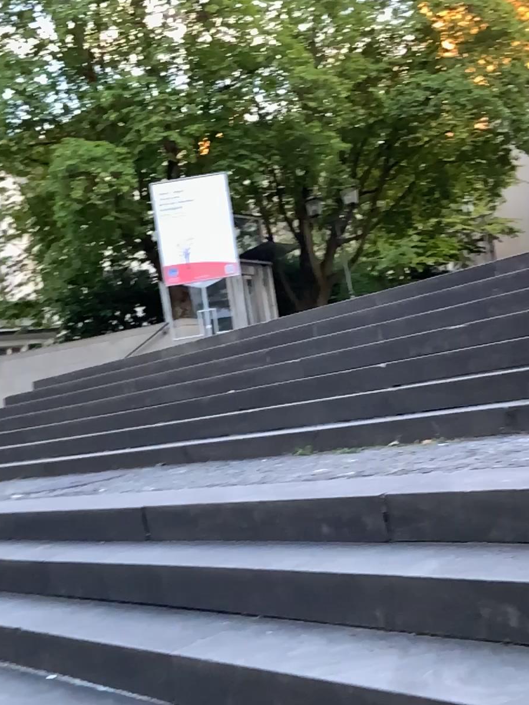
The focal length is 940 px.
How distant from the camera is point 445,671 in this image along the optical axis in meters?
1.88

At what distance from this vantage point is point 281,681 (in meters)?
2.17

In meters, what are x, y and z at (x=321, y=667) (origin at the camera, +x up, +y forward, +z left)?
(-0.72, 2.12, -0.13)

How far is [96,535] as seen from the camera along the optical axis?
3.93 metres

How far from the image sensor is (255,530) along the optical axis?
3171 mm

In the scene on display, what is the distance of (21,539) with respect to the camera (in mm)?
4304

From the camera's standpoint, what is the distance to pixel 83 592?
350 cm

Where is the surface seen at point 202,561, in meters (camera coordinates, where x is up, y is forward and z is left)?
(-0.68, 3.07, 0.20)

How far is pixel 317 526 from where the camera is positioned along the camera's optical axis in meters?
2.95

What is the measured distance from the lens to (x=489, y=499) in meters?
2.50

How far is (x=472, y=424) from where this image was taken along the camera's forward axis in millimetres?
4405

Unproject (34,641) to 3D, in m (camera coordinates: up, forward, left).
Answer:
(-1.00, 3.29, 0.80)
